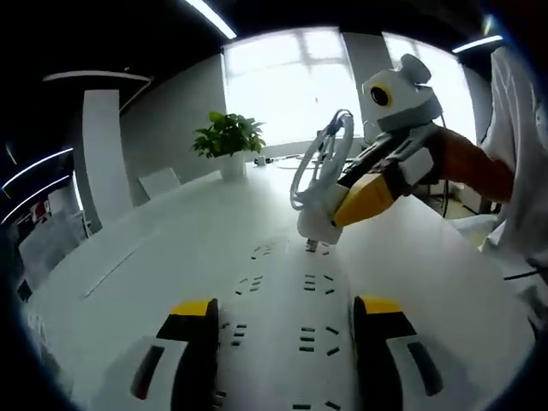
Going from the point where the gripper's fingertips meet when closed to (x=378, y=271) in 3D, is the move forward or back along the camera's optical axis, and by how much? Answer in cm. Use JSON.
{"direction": "forward", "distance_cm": 2.7}

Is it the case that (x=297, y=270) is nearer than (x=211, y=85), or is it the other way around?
(x=297, y=270)

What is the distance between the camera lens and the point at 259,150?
0.890 metres

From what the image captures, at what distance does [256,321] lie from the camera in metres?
0.092

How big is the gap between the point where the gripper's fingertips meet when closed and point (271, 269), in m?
0.017

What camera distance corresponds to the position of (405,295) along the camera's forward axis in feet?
0.379

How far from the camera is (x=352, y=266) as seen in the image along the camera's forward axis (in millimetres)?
168

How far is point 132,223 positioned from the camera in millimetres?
476

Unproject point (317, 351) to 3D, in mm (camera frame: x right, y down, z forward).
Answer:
(17, 67, 70)

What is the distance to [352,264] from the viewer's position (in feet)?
0.562

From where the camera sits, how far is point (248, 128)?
0.802 m

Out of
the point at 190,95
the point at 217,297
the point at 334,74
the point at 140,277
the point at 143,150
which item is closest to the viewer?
the point at 217,297

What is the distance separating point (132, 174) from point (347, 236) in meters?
3.700

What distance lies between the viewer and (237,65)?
1.779 meters

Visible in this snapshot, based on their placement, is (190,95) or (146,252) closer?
(146,252)

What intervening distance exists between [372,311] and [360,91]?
2.367 metres

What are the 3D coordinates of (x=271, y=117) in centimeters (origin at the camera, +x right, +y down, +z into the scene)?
(-14.2, -124.2, 205.1)

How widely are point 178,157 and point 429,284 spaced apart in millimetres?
2884

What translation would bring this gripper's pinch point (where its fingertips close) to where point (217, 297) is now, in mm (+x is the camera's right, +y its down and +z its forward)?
(-61, 29, 31)

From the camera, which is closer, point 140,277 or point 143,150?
point 140,277

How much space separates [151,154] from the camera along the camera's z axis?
226.8 cm

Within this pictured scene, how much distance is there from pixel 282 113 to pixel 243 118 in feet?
4.805

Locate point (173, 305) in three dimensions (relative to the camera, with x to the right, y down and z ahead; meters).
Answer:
(-0.113, 0.092, 0.145)

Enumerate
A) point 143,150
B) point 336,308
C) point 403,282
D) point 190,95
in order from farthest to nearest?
point 143,150 → point 190,95 → point 403,282 → point 336,308

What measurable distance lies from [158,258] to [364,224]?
0.323m

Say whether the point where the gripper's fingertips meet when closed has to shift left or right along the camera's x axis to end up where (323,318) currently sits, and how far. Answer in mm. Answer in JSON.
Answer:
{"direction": "right", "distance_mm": 26}
